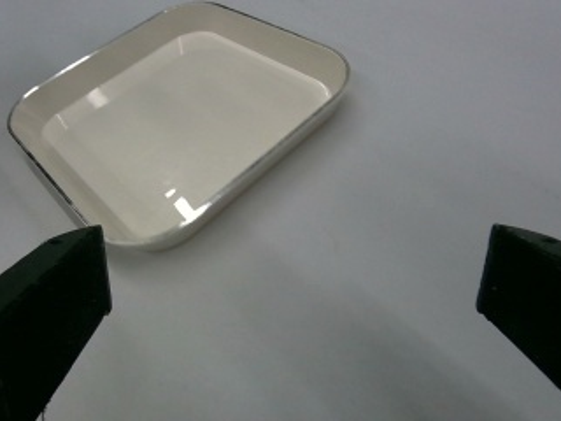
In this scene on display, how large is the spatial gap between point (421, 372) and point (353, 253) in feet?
0.158

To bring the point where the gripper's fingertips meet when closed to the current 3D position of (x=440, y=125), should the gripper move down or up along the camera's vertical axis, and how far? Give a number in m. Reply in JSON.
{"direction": "up", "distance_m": 0.048}

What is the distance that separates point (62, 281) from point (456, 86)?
8.11 inches

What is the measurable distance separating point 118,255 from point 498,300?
14.3 cm

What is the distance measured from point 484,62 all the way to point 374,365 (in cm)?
17.7

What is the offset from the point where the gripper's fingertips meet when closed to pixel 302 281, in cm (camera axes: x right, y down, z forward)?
(0.7, 2.1, 3.7)

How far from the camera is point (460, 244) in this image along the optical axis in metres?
0.152

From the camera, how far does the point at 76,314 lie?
0.236 feet

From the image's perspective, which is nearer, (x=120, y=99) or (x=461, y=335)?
(x=461, y=335)

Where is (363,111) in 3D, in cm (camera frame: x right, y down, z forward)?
(4.3, -5.2, 20.2)

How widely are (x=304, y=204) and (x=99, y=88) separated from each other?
0.162 meters

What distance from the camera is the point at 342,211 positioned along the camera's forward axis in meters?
0.167

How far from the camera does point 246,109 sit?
8.18 inches

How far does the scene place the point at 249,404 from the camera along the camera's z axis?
4.93 inches

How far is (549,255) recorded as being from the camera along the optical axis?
0.073m

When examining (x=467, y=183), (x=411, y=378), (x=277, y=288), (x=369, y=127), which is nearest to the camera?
(x=411, y=378)

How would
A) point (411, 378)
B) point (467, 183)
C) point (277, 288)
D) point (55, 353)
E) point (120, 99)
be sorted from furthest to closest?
point (120, 99) → point (467, 183) → point (277, 288) → point (411, 378) → point (55, 353)

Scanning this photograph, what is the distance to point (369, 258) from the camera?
0.152 m

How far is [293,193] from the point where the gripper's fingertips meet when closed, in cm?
6.4

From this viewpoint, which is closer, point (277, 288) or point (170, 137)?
point (277, 288)

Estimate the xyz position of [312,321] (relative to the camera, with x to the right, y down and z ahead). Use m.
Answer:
(0.012, 0.041, 0.140)

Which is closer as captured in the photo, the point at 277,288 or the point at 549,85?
the point at 277,288

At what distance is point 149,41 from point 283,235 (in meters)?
0.176

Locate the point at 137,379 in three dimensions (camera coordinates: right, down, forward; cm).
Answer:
(-5.1, 6.0, 13.3)

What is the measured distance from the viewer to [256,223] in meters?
0.167

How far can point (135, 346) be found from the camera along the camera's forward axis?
14.0 cm

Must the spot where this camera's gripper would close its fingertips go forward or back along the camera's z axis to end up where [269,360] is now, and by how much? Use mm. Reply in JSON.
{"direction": "forward", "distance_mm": 20}
